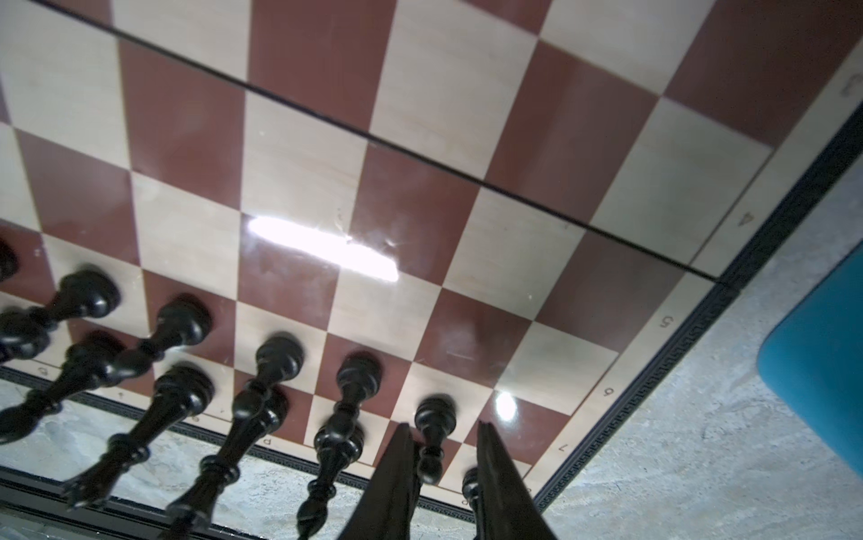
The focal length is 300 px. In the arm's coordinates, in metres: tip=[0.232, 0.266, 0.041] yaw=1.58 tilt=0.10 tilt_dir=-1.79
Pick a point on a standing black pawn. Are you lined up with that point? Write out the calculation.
Standing black pawn: pixel (434, 415)
Going straight down, the gripper lands at: (445, 388)
Gap right in the picture ≈ -0.003 m
Gap up in the picture ≈ -0.008 m
Picture right, in the arm's axes = (cos(yaw), sin(yaw)) = (cos(1.58), sin(1.58)) = (-0.009, 1.000)
Picture up, in the arm's axes = (-sin(yaw), cos(yaw)) = (-1.000, -0.009)
Move = gap right * picture right + gap up * picture up = -0.003 * (-0.009, 1.000) + (-0.008) * (-1.000, -0.009) = (0.008, -0.003) m
Target = tip + move = (0.232, 0.266) + (0.008, -0.003) = (0.240, 0.263) m
Distance to move = sqrt(0.008^2 + (-0.003)^2) = 0.009 m
Lined up (within 0.02 m)? 0.009 < 0.02, so yes
